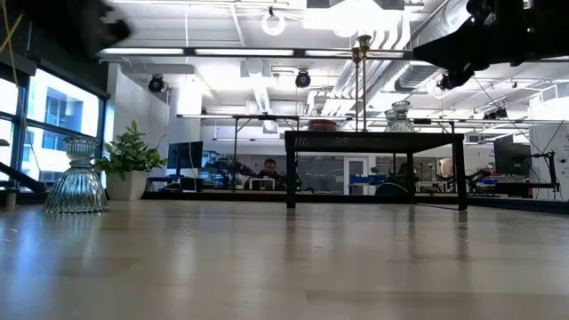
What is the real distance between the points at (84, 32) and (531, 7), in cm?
55.1
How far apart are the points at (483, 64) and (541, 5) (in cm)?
10.2
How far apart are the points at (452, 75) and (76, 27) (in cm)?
53.4
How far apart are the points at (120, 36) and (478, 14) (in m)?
0.491
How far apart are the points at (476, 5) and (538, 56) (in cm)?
11.0
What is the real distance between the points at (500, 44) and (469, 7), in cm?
13.0
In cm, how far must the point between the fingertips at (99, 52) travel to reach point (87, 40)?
1.1
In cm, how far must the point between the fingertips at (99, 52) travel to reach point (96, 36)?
1.2
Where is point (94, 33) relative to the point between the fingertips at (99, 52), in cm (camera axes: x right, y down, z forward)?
0.0, -1.3, -0.6
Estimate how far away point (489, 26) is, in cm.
36.3
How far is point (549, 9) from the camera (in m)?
0.396
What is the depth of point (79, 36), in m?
0.233
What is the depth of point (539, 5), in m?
0.405
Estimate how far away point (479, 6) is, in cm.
42.0
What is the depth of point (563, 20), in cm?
37.0
